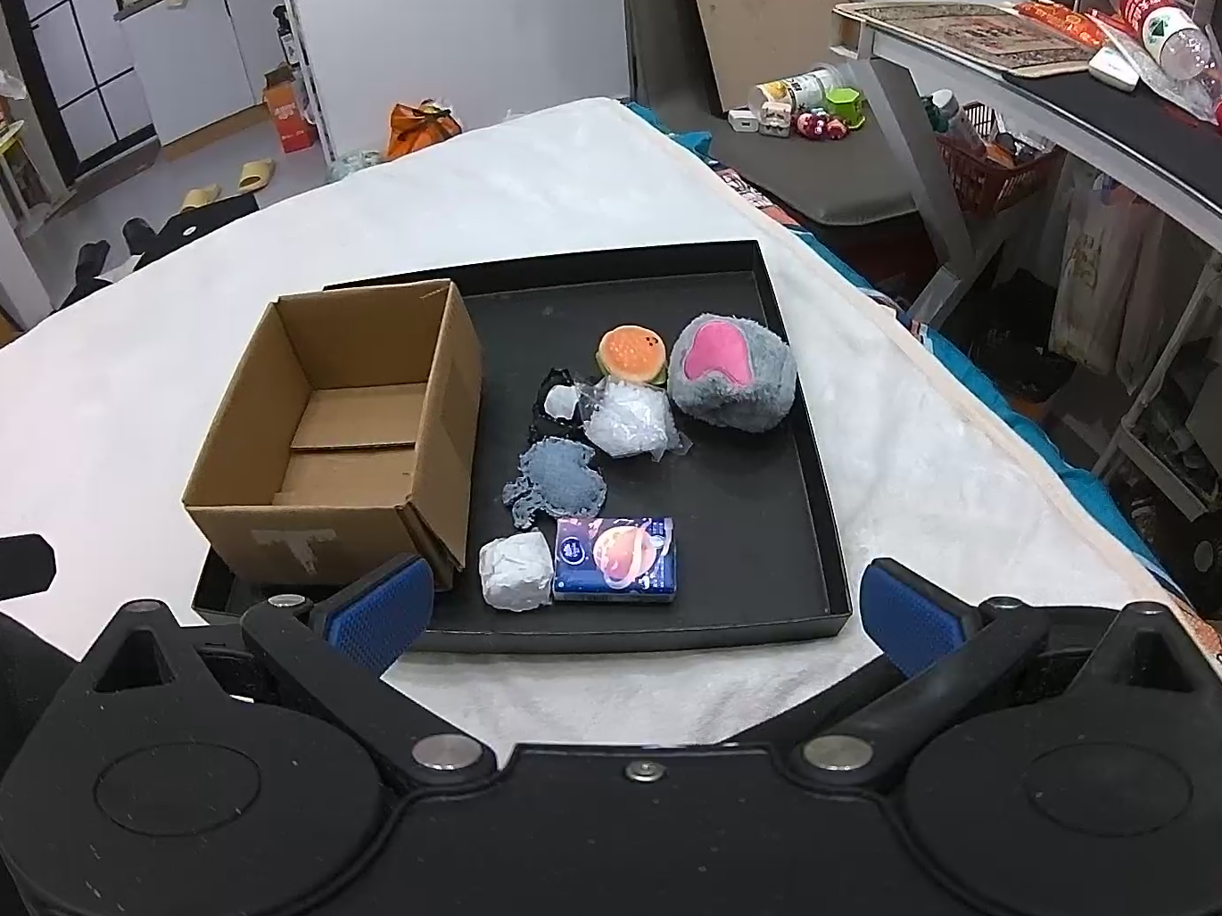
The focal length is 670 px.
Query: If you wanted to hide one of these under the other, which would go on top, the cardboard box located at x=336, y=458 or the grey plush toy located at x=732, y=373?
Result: the cardboard box
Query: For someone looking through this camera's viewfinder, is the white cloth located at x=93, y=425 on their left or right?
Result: left
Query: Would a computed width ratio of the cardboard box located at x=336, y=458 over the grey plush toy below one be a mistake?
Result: yes
